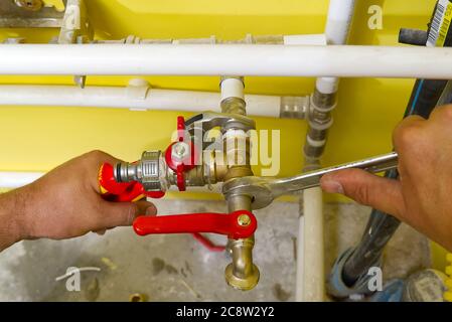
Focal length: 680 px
[INFO] camera depth of the spot at pixel (414, 206) (inches): 31
[INFO] deeper object, the spot at pixel (380, 115) vs the red plastic handle grip near (199, 223): spot at pixel (380, 115)
[INFO] dist the spot at pixel (414, 206) to the red plastic handle grip near (199, 223) (inches): 10
[INFO] camera range to the spot at pixel (259, 100) (inches): 44
[INFO] camera-to-spot at pixel (393, 86) distance (inches): 44
[INFO] distance from the spot at pixel (393, 86) to the spot at pixel (380, 115) (inches): 4
